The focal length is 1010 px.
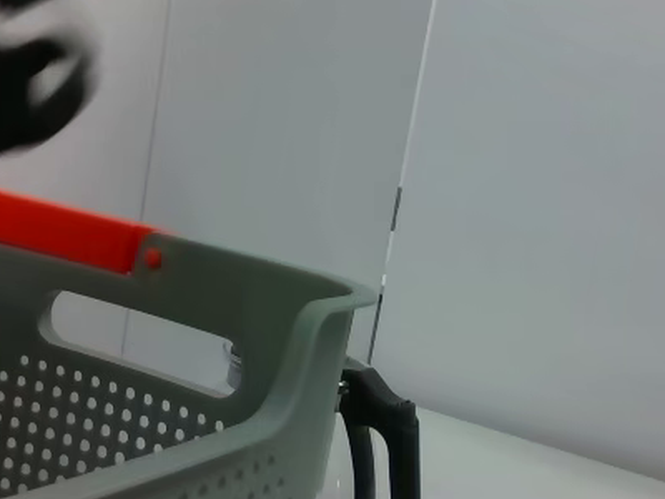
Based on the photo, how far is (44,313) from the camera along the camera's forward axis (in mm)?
473

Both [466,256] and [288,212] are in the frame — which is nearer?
[288,212]

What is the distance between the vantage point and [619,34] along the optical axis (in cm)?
87.7

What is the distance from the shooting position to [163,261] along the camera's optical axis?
446 millimetres

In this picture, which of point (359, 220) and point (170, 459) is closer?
point (170, 459)

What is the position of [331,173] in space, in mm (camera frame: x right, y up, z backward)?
(-1, 64, -858)

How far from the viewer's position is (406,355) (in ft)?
3.270

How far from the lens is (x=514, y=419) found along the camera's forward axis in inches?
37.16

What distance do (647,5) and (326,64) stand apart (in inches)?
11.01

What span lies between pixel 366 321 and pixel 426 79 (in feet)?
0.804

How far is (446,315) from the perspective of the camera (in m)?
0.973

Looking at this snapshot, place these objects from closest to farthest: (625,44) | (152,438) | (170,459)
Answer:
(170,459)
(152,438)
(625,44)

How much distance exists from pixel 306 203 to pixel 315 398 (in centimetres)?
49.8

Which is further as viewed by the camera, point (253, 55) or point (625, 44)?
point (625, 44)

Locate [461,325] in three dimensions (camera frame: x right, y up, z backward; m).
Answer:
(0.123, -0.073, -0.966)

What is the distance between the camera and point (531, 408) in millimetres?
935

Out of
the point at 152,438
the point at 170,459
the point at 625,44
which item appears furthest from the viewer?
the point at 625,44

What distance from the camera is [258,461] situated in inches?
12.68

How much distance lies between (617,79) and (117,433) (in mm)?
592

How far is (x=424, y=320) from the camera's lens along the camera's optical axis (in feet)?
3.230

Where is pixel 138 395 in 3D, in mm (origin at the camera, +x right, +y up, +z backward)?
(-87, -65, -452)

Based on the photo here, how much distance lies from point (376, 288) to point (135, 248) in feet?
1.804

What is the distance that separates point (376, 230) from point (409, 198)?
0.180ft
